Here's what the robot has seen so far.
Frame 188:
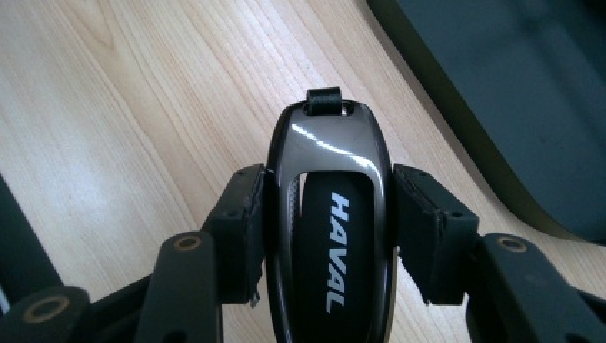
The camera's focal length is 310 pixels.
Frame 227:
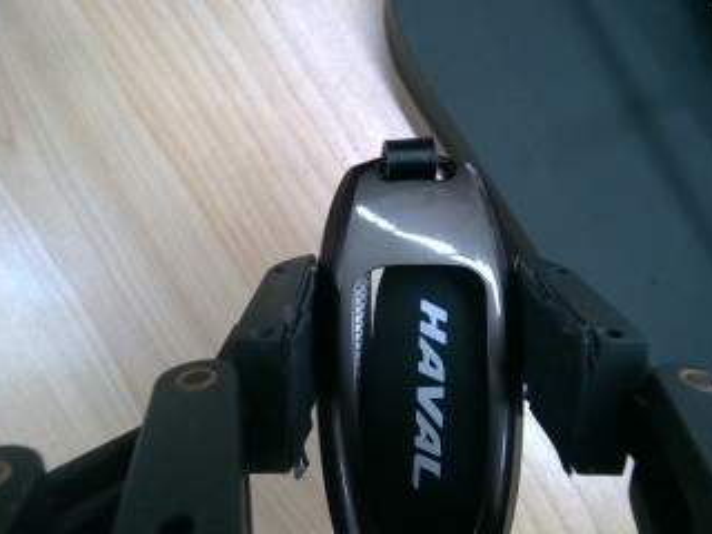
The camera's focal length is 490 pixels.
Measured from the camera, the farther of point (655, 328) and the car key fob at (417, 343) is point (655, 328).
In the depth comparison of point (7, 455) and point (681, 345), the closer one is point (7, 455).
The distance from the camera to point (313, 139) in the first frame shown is 8.4 centimetres.
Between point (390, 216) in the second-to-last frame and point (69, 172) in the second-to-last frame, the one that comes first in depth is point (390, 216) in the second-to-last frame.
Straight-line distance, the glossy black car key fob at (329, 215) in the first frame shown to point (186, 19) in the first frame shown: 19.3 centimetres.
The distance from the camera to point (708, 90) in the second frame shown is 22.6 centimetres.
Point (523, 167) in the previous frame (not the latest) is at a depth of 21.3 centimetres.
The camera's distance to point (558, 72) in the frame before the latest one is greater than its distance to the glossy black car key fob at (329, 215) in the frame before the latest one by 13.9 centimetres.
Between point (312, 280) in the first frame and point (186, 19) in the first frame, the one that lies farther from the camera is point (186, 19) in the first frame.
